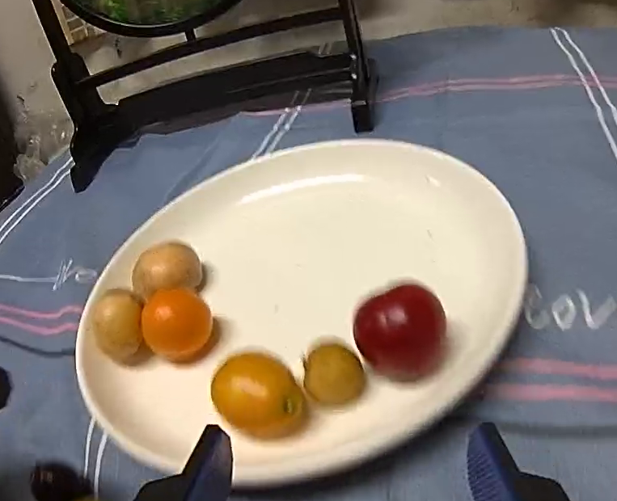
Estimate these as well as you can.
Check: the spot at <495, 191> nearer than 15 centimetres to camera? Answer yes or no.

No

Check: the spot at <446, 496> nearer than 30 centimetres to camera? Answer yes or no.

Yes

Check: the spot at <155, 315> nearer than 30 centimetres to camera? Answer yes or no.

Yes

